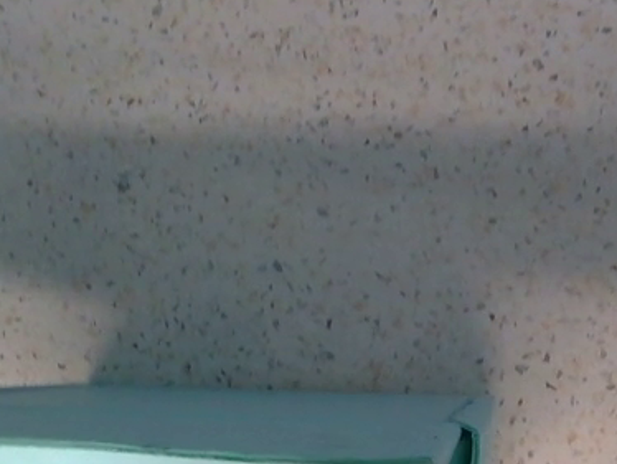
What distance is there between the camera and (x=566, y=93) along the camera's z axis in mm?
236

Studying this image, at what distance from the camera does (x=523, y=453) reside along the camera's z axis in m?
0.215

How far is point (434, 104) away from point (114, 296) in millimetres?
144

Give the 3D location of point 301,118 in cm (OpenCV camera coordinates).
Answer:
(-0.2, -4.4, 25.8)

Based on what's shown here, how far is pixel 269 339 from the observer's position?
0.799 ft

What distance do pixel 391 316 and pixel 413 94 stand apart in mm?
85

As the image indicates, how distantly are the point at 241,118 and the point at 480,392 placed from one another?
139 mm

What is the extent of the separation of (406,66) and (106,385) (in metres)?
0.168

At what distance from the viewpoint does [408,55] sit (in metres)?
0.253

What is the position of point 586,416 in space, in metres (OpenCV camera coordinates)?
(0.098, 0.065, 0.213)

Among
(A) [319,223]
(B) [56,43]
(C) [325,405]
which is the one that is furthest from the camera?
(B) [56,43]

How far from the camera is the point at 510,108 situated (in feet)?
0.788

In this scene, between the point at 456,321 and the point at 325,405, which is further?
the point at 456,321

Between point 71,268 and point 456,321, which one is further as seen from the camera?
point 71,268

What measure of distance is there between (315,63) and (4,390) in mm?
173

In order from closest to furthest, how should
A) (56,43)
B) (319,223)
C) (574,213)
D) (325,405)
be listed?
(325,405) → (574,213) → (319,223) → (56,43)

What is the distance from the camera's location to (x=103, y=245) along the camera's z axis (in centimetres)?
26.6

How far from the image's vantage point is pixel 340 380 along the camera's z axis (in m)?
0.234

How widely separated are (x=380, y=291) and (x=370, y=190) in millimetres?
38

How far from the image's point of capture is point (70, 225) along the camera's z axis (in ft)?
0.887

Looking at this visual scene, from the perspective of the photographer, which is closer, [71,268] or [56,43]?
[71,268]

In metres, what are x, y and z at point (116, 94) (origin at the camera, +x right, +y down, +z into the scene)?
(-0.076, -0.054, 0.277)

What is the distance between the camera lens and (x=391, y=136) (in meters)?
0.248
